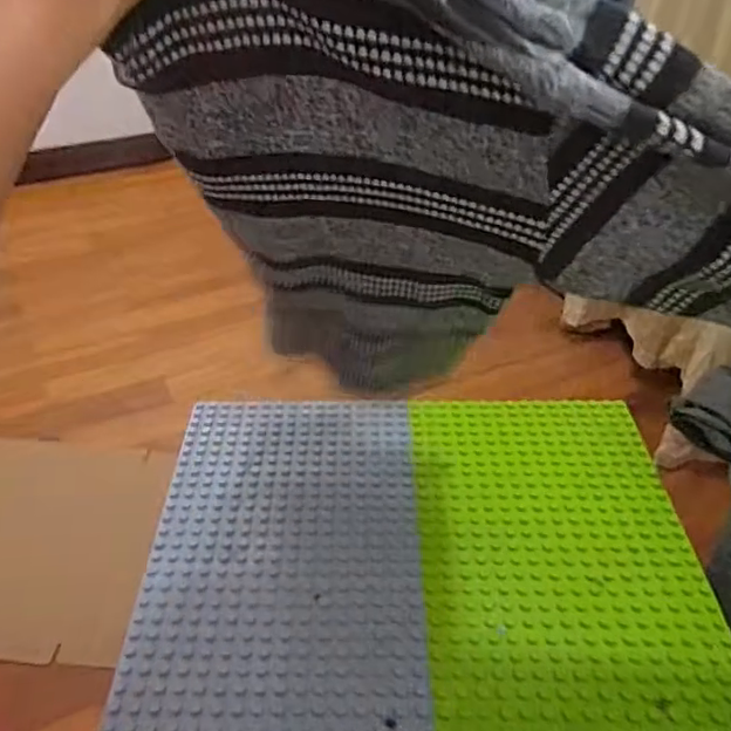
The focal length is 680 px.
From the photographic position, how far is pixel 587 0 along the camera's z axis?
299mm

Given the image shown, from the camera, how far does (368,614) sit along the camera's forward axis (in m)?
0.583

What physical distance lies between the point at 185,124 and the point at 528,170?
0.186 m

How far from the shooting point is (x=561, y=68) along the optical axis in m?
0.299

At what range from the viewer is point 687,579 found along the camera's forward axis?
61.4 centimetres

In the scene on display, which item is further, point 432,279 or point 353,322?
point 353,322

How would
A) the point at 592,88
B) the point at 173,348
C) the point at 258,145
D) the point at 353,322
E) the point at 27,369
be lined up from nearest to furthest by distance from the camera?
the point at 592,88, the point at 258,145, the point at 353,322, the point at 27,369, the point at 173,348

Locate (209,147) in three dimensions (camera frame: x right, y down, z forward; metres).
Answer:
(-0.088, -0.122, 0.386)

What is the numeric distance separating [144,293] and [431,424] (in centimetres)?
106.8

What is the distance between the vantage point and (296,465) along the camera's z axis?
0.725 m

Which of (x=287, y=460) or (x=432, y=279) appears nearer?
(x=432, y=279)

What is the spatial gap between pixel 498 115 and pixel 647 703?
0.453 metres

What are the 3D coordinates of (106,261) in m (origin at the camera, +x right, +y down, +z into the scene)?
(-0.603, -0.239, 1.579)

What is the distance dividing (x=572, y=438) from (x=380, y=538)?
0.255m

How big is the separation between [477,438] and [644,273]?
37.2 cm

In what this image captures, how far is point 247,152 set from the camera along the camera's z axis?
39.0cm

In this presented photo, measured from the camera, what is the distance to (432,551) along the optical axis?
63.2 centimetres

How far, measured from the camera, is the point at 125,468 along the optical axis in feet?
3.845

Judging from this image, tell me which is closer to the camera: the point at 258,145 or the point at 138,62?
the point at 138,62

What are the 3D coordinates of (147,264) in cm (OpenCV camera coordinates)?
(-52.2, -24.0, 162.3)

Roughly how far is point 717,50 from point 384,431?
2.574 ft

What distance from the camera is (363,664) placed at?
1.795ft

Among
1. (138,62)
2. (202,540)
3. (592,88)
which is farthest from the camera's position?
(202,540)
